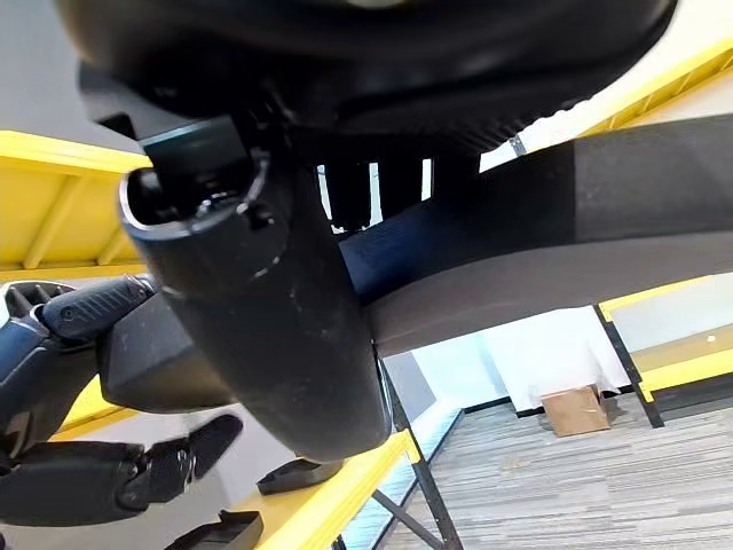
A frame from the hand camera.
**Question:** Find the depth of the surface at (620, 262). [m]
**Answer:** 0.084 meters

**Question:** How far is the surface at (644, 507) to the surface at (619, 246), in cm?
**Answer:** 164.4 centimeters

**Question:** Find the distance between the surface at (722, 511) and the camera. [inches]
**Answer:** 39.9 inches

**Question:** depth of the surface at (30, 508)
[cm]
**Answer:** 16.0 centimeters

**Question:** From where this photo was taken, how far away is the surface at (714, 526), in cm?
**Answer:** 97.6 centimeters

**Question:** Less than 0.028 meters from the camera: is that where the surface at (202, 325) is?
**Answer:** no

